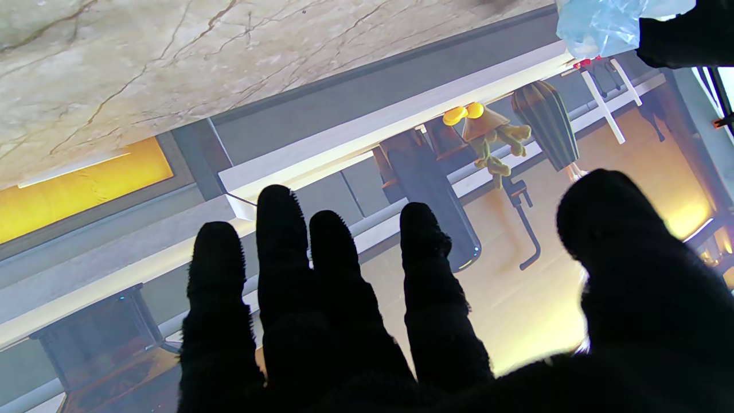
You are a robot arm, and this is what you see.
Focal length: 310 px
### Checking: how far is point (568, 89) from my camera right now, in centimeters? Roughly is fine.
74 cm or so.

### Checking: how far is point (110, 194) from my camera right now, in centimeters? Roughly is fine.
41 cm or so.

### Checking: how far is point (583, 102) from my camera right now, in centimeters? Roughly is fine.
75 cm or so.

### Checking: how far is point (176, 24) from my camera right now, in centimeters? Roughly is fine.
25 cm or so.

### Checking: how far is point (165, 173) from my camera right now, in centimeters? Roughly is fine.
44 cm or so.

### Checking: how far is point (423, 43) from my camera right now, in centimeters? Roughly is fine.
58 cm or so.

